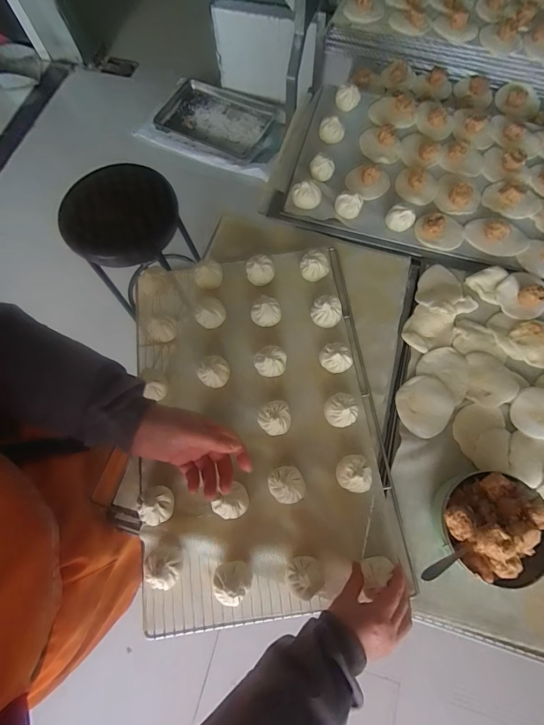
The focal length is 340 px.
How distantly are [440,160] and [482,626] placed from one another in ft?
2.78

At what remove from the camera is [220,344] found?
613mm

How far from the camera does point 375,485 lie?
0.53m

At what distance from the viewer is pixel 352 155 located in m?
0.76

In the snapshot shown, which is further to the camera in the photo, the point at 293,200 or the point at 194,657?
the point at 194,657

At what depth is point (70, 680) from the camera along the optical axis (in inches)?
41.69

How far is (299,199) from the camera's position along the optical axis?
68.7 cm

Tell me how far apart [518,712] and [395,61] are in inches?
78.31

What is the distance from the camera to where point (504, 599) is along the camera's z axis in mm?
490

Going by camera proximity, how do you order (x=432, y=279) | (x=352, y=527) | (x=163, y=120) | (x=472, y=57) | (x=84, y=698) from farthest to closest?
(x=163, y=120)
(x=84, y=698)
(x=472, y=57)
(x=432, y=279)
(x=352, y=527)

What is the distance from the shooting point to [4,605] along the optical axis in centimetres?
24.0

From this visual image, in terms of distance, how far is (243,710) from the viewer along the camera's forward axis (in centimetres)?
33.7

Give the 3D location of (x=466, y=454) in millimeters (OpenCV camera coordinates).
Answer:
(312, 148, 546)

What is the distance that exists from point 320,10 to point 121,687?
2.48 metres

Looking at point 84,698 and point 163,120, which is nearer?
point 84,698

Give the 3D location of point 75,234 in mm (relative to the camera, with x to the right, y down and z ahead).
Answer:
(-543, -355, 942)

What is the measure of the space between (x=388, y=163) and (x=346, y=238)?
222 millimetres

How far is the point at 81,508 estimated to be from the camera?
1.597ft

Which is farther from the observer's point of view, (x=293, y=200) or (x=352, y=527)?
(x=293, y=200)

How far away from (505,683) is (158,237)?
72.39 inches

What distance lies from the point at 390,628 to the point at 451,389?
36.2cm

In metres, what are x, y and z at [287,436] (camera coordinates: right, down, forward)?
(0.025, 0.119, 0.548)

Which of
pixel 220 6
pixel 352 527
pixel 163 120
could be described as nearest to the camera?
pixel 352 527
